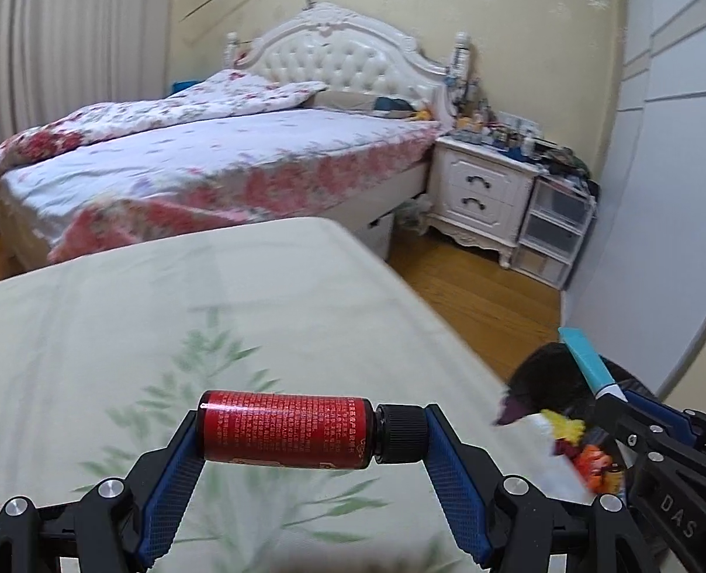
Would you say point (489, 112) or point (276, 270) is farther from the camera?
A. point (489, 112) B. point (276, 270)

A

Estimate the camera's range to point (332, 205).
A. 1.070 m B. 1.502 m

A

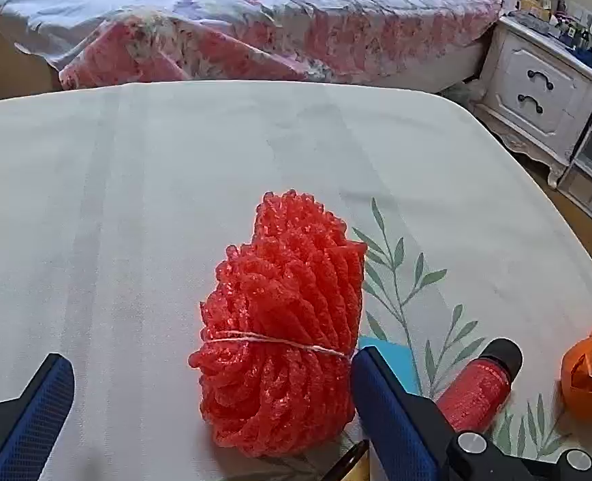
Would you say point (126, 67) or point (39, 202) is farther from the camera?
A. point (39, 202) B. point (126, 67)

B

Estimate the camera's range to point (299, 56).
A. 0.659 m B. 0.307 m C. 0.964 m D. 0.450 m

A

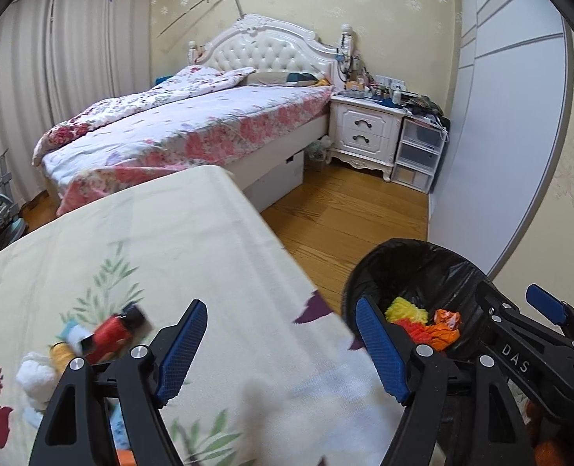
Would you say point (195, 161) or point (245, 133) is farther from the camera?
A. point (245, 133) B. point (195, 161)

A

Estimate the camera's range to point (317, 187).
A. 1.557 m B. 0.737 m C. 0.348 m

A

